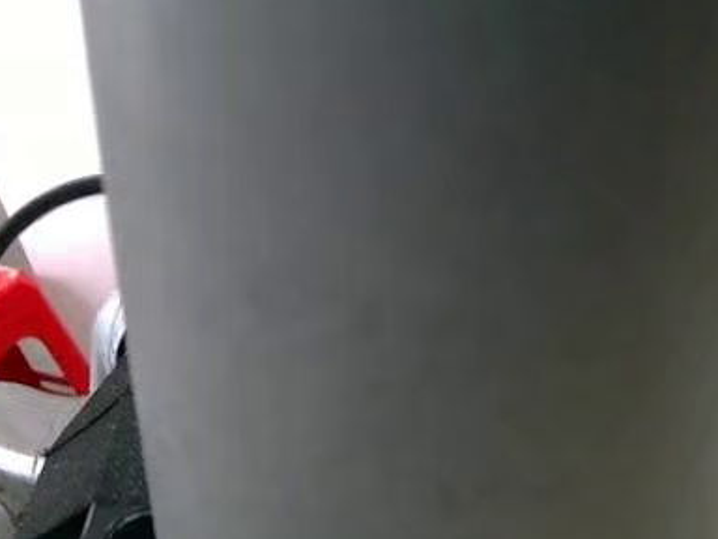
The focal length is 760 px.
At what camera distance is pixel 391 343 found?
0.064 meters

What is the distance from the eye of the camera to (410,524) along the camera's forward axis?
7.1 cm

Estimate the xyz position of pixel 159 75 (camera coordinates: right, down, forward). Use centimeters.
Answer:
(-1.7, -1.7, 6.4)

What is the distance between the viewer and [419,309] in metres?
0.062

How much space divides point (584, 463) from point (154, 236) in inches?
1.67

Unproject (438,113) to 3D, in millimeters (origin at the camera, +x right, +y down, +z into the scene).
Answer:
(6, -11, 54)

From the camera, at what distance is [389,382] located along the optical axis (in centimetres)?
6.6

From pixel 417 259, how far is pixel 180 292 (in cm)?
2.4

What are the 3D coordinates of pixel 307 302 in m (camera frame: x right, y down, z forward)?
(-0.004, 0.003, 0.064)

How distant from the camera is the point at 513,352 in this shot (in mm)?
63

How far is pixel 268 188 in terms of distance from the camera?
6.2 cm

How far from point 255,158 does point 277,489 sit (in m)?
0.030

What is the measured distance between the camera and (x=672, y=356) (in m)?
0.062

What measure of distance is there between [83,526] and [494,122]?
5.5cm

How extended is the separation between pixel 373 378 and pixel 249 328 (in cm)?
1.2

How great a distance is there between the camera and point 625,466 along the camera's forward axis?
65 millimetres

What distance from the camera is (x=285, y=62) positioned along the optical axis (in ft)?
0.179
